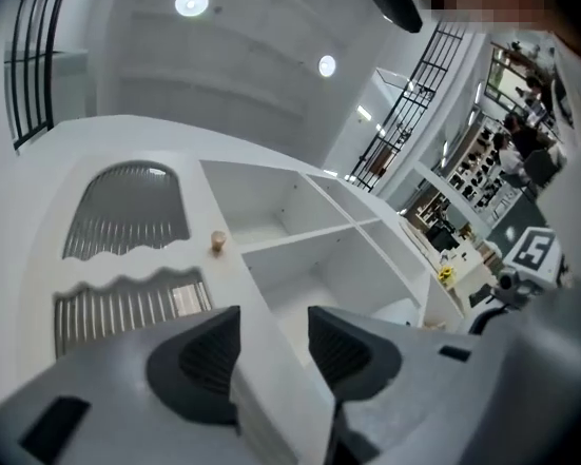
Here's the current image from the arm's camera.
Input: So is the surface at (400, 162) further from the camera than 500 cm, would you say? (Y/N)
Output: N.
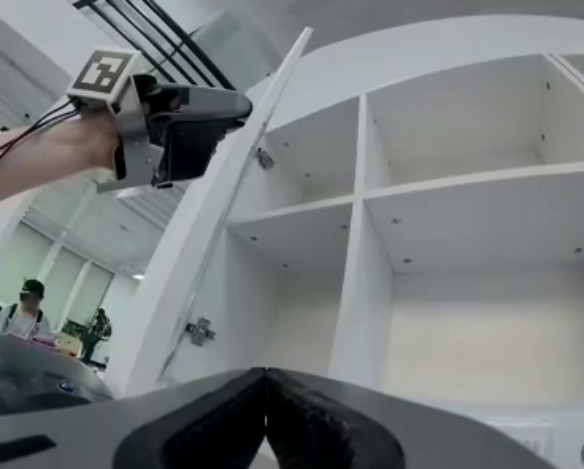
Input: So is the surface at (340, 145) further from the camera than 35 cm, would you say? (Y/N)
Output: Y.
